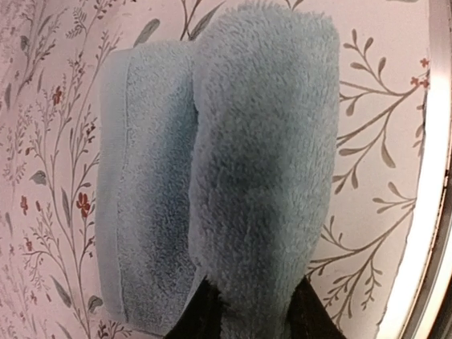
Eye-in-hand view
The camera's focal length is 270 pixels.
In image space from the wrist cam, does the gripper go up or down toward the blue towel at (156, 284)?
Down in the wrist-cam view.

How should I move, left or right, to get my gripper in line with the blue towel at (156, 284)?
Looks like left.

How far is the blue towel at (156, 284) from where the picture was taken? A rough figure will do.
It's 0.12 metres away.

